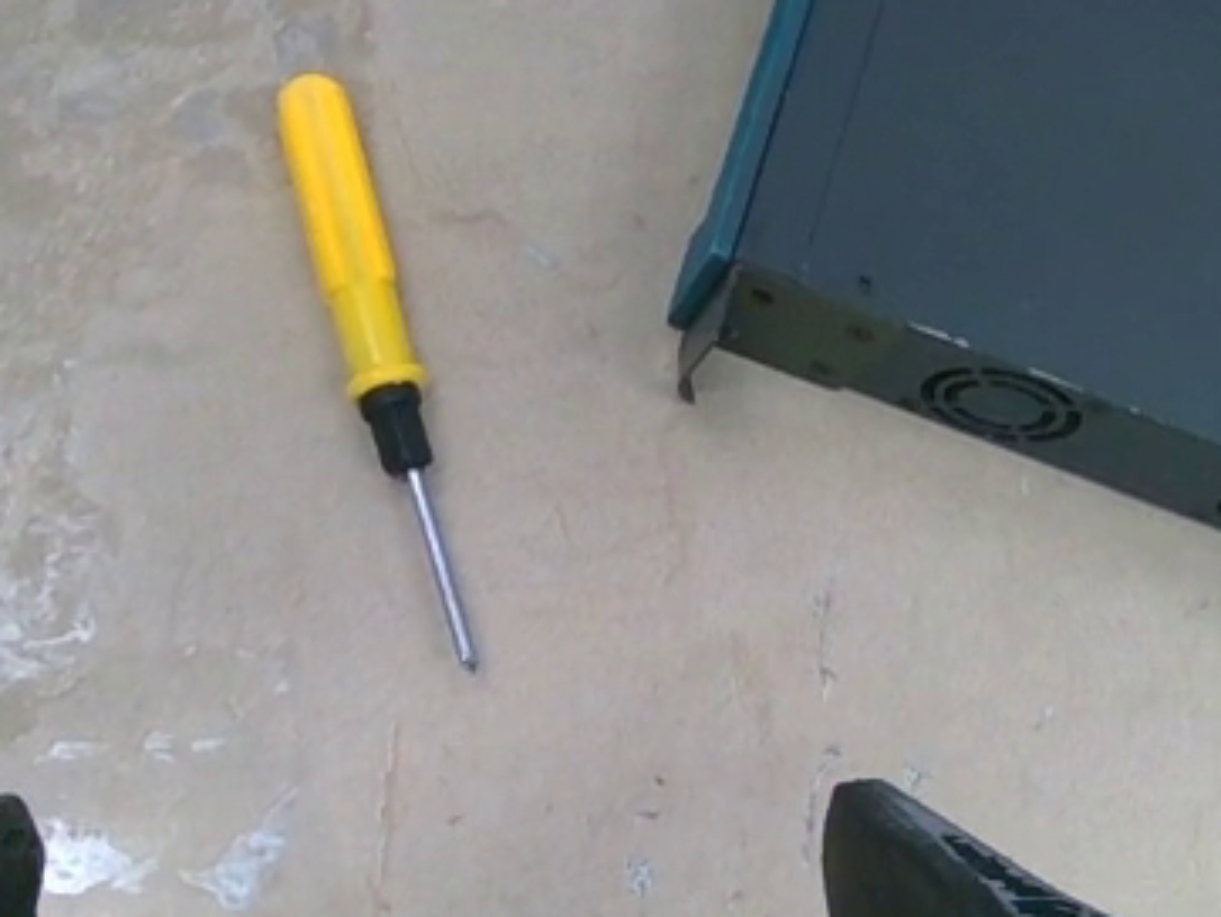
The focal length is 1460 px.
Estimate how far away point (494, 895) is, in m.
0.324
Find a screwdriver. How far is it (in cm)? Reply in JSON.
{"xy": [322, 143], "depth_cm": 33.9}
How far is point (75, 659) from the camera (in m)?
0.321
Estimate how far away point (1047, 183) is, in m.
0.333
